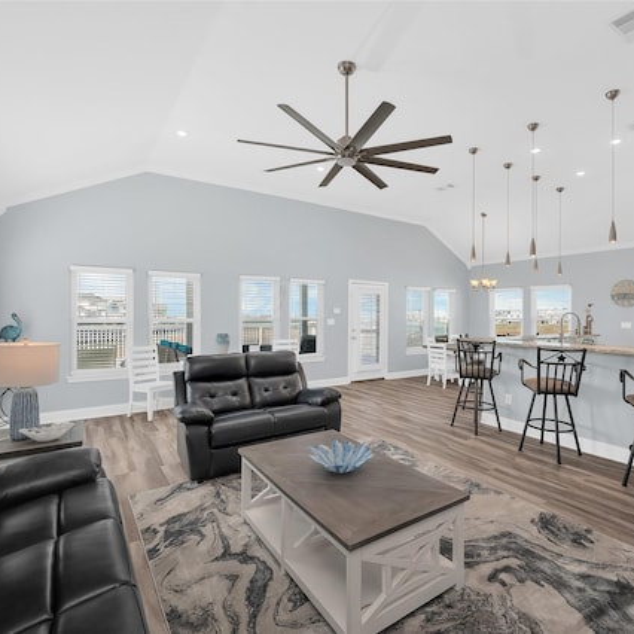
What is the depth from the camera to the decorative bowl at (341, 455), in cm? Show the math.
Opposite edges: (310, 452), (372, 456)
True span across the line of sight ≈ 35.1 cm
Apparent span = √((372 − 310)² + (456 − 452)²) = 62 px
Focal length ≈ 400 px
Depth = focal length × true span ÷ apparent span = 400 × 35.1 ÷ 62 = 226.5 cm
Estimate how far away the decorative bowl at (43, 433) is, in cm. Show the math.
Opposite edges: (19, 432), (75, 424)
True span across the line of sight ≈ 36.9 cm
Apparent span = √((75 − 19)² + (432 − 424)²) = 57 px
Depth = focal length × true span ÷ apparent span = 400 × 36.9 ÷ 57 = 258.9 cm
